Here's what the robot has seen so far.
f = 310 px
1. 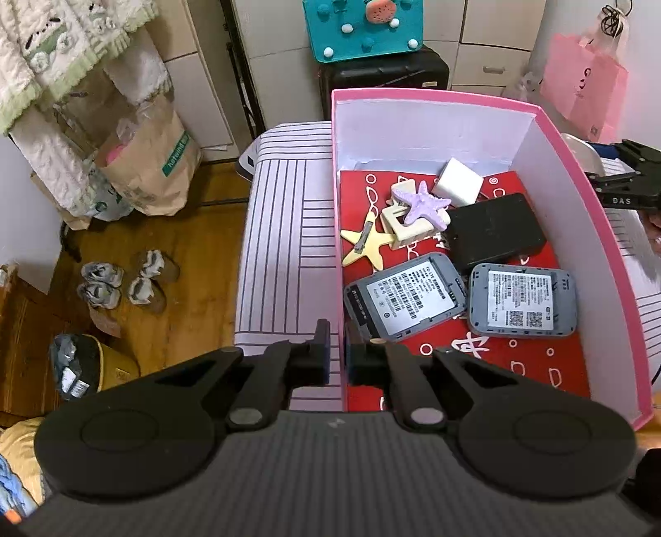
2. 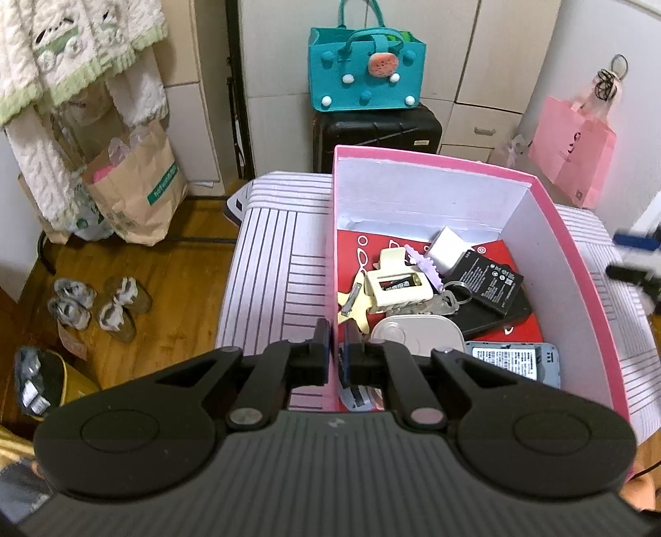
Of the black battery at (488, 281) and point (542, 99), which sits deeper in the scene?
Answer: Point (542, 99).
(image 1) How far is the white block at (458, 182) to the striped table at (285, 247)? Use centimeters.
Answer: 17.8 centimetres.
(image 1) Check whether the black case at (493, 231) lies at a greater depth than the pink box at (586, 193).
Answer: Yep.
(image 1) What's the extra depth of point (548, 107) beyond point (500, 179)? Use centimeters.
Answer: 51.6 centimetres.
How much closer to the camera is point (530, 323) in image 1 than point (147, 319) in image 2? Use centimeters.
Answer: 71.6 centimetres.
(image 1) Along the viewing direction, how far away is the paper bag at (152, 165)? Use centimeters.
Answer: 80.4 centimetres.
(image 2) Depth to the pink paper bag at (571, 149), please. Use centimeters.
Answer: 70.6 centimetres.
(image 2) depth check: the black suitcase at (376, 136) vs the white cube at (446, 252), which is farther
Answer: The black suitcase.
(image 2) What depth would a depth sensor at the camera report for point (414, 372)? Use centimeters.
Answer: 8.1 centimetres.
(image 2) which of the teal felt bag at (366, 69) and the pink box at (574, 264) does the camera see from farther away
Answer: The teal felt bag.
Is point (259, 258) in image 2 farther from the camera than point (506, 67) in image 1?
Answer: Nope.
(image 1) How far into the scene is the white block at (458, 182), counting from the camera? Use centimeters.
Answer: 27.5 centimetres.
